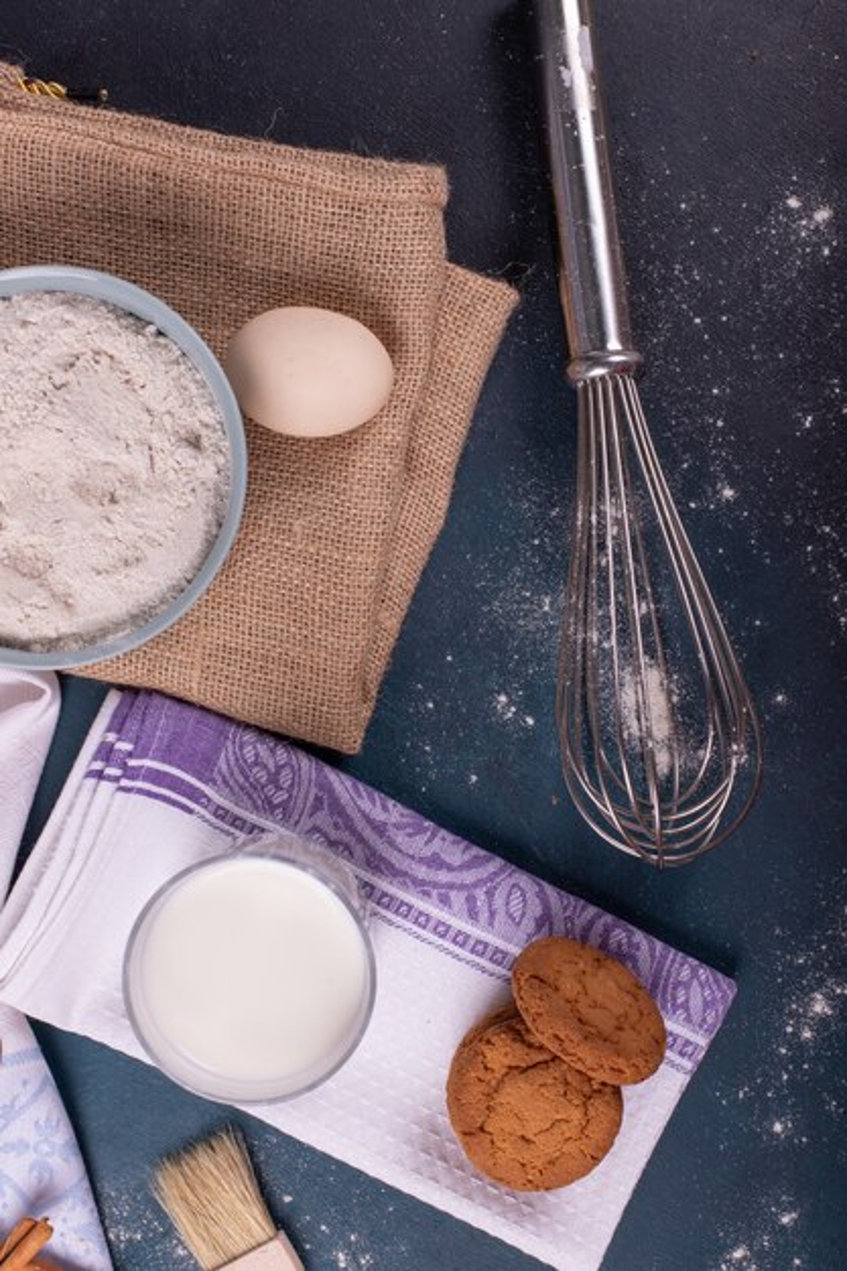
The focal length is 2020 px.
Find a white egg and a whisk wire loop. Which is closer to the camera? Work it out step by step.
White egg: at (309, 372), depth ≈ 60.7 cm
Whisk wire loop: at (644, 662), depth ≈ 71.6 cm
Depths: 60.7 < 71.6
Closer to the camera: white egg
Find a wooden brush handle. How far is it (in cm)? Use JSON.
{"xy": [269, 1257], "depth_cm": 70.4}
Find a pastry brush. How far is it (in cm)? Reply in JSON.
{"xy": [222, 1209], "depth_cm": 70.8}
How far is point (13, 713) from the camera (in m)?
0.68
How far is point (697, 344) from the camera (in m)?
0.72
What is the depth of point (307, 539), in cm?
66.1
